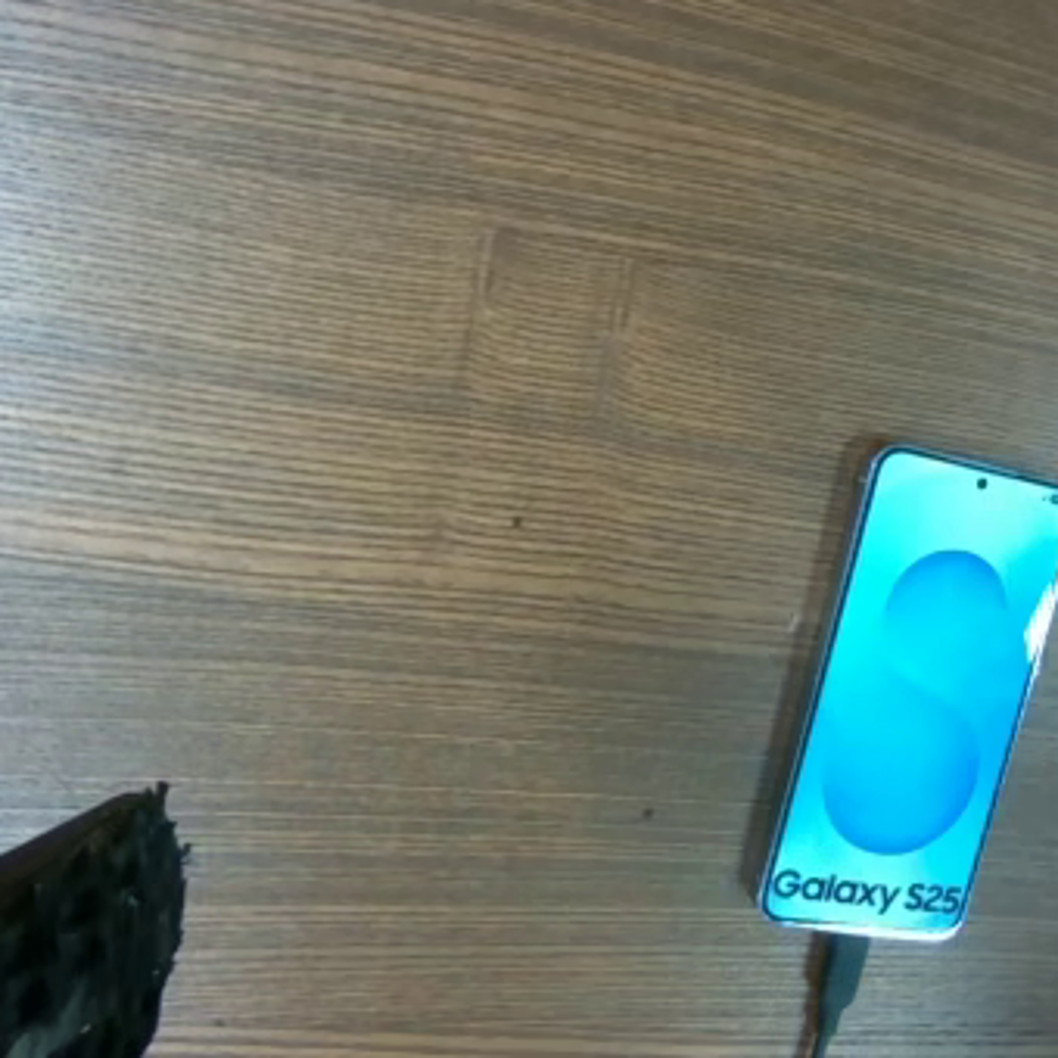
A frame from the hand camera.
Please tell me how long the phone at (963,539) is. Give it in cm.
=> 14.6
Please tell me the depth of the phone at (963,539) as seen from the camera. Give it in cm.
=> 29.5
